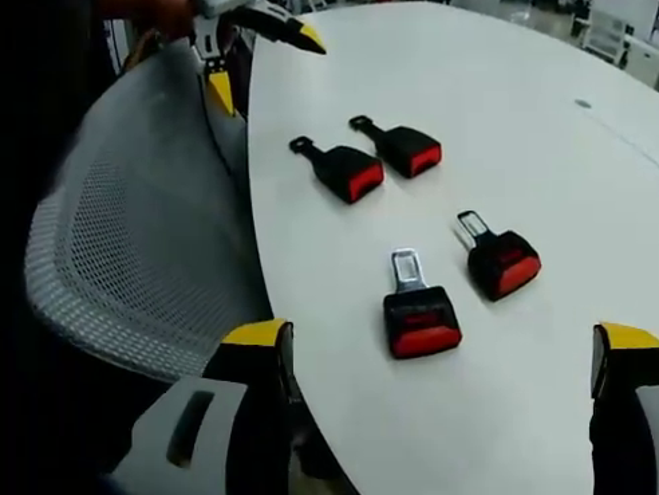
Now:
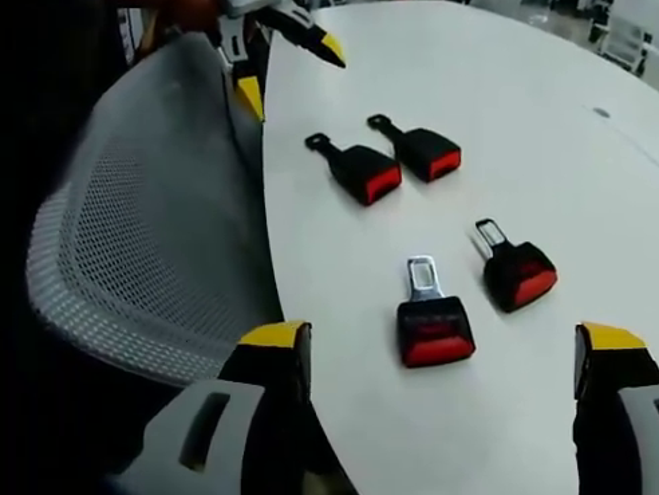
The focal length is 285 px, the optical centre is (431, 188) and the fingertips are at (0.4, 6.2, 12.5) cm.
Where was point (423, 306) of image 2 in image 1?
[409, 297]
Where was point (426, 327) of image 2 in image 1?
[412, 318]
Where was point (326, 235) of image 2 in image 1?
[311, 234]
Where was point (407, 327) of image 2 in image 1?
[394, 319]
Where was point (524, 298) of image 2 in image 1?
[508, 286]
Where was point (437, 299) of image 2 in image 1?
[421, 290]
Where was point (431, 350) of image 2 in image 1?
[419, 341]
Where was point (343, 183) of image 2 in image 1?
[327, 183]
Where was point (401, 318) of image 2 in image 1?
[387, 310]
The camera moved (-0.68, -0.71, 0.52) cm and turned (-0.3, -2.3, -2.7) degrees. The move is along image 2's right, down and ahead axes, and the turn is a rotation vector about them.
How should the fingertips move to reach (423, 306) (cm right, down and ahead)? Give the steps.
Match in image 1: (409, 297)
Lens distortion: too large to triangulate
Depth by eye ≈ 19.1 cm
Right of the camera ≈ -0.6 cm
Down from the camera ≈ 8.5 cm
Offset = (right, down, depth) − fingertips = (-0.6, 8.5, 19.1) − (0.4, 6.2, 12.5) = (-1.0, 2.3, 6.6) cm
Between the fingers? no
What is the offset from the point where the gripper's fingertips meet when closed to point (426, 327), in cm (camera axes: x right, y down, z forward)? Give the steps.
Match in image 1: (412, 318)
Lens distortion: too large to triangulate
Depth by eye ≈ 17.7 cm
Right of the camera ≈ -0.4 cm
Down from the camera ≈ 9.5 cm
Offset = (right, down, depth) − fingertips = (-0.4, 9.5, 17.7) − (0.4, 6.2, 12.5) = (-0.8, 3.3, 5.2) cm
Between the fingers? no
